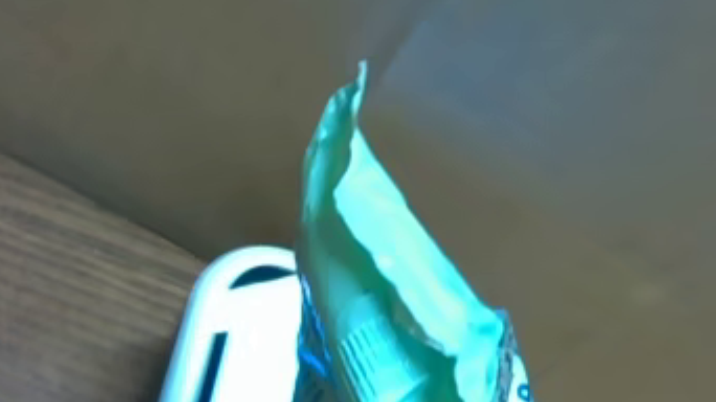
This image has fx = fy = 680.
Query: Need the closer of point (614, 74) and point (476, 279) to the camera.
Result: Point (614, 74)
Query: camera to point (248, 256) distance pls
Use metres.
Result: 0.220 m
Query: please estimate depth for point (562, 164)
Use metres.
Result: 0.252 m
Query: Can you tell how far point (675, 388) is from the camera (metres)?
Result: 0.311 m
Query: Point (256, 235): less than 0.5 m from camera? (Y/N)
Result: Y
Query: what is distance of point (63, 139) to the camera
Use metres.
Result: 0.316 m
